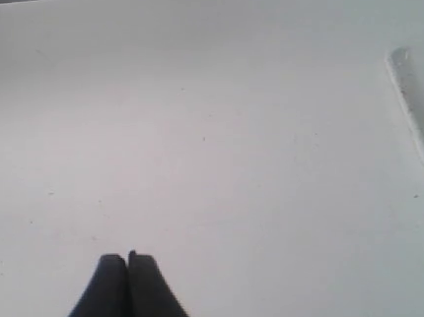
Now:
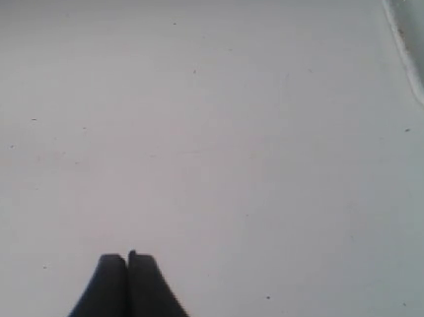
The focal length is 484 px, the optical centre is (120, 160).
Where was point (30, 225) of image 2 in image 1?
[50, 308]
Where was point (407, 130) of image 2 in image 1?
[415, 197]
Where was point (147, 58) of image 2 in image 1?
[157, 126]
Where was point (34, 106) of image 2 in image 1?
[50, 180]
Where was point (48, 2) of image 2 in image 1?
[61, 71]
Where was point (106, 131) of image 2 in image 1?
[121, 204]
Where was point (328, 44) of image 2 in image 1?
[333, 107]
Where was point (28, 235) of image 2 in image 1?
out of view
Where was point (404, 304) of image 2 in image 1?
out of view
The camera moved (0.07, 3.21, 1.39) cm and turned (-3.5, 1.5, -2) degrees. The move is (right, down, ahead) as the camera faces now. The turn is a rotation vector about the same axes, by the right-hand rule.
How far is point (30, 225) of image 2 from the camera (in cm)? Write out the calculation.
In image 1: (50, 308)
Lens distortion: small
Without the rotation = (50, 308) rotated by (3.5, -1.5, 2) degrees = (34, 274)
Disparity in y = 274 - 225 = 49 px
Pixels from centre = 274 - 160 = 114 px
Depth = (focal length * move down - pixels from centre * move ahead) / disparity = (484 * 3.21 - 114 * 1.39) / 49 = (1553.64 - 158.46) / 49 = 1395.18 / 49 = 28.5 cm
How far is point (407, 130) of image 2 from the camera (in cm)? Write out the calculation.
In image 1: (415, 197)
Lens distortion: small
Without the rotation = (415, 197) rotated by (3.5, -1.5, 2) degrees = (396, 177)
Disparity in y = 177 - 130 = 47 px
Pixels from centre = 177 - 160 = 17 px
Depth = (focal length * move down - pixels from centre * move ahead) / disparity = (484 * 3.21 - 17 * 1.39) / 47 = (1553.64 - 23.63) / 47 = 1530.01 / 47 = 32.6 cm
